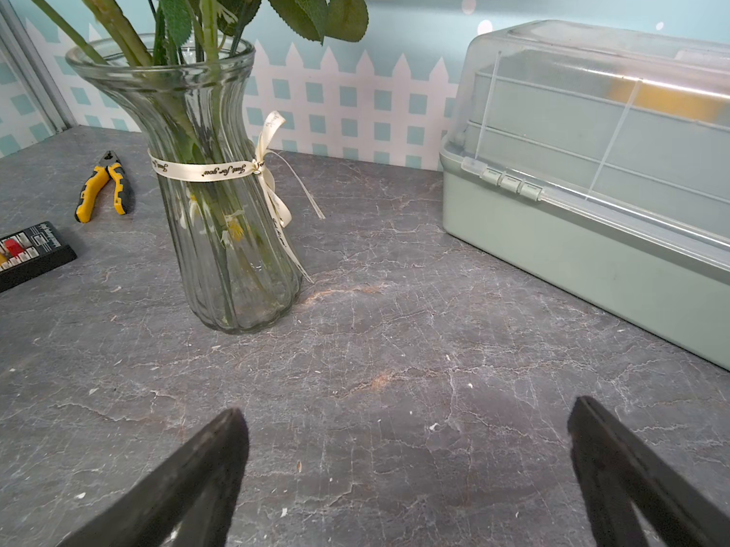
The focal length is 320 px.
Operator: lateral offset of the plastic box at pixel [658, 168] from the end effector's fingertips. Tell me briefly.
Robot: Best guess: 20.4 cm right.
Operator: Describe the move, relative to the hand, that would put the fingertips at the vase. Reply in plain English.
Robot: 13.7 cm left, 7.4 cm up and 15.3 cm forward to reach the vase.
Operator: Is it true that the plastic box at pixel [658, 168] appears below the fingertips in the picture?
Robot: No.
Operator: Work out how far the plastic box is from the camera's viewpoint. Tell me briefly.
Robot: Estimated at 26.0 cm.
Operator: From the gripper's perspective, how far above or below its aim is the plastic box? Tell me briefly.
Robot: Offset is 2.6 cm up.
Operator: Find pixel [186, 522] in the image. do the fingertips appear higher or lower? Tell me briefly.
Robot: The fingertips are higher in the image.
